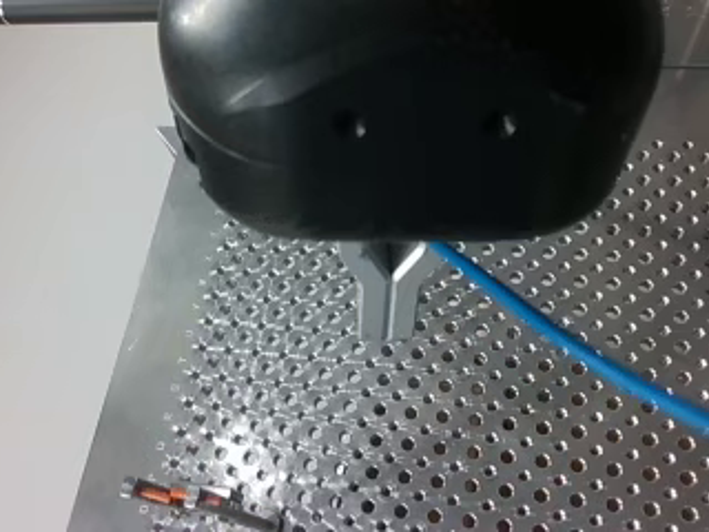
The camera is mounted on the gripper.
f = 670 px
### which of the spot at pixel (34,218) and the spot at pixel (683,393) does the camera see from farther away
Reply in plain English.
The spot at pixel (34,218) lies farther out.

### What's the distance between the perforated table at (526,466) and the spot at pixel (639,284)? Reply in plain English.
I'd say 142 millimetres.

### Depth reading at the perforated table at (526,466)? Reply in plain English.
The perforated table at (526,466) sits about 406 millimetres away.

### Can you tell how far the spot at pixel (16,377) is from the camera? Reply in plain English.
Roughly 501 millimetres.

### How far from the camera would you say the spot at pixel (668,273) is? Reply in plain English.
Depth: 446 millimetres.

